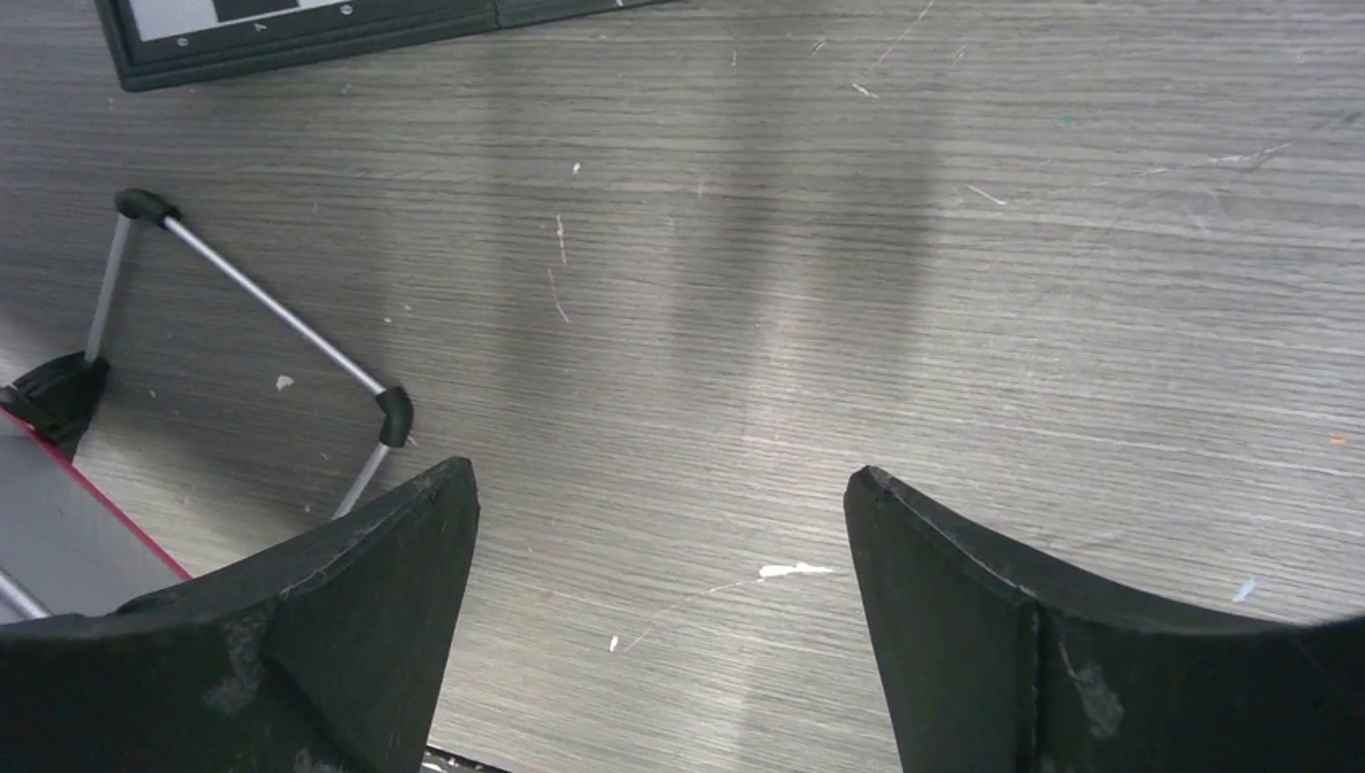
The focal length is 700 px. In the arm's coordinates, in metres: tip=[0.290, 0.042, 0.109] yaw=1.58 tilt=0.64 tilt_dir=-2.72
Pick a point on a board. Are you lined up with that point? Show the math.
Board: pixel (182, 41)
Where the gripper would land if lowered vertically: (746, 367)
Offset right in the image ≈ -0.212 m
Offset up in the image ≈ 0.112 m
Image right, in the arm's axes = (cos(yaw), sin(yaw)) = (cos(1.58), sin(1.58)) = (-0.009, 1.000)
Image up, in the arm's axes = (-sin(yaw), cos(yaw)) = (-1.000, -0.009)
Move = offset right × image right + offset up × image up = -0.212 × (-0.009, 1.000) + 0.112 × (-1.000, -0.009) = (-0.110, -0.213) m
New position = tip + move = (0.290, 0.042) + (-0.110, -0.213) = (0.180, -0.171) m
Distance to move = √((-0.110)² + (-0.213)²) = 0.240 m
Lined up (within 0.02 m)? 0.240 ≥ 0.02, so no
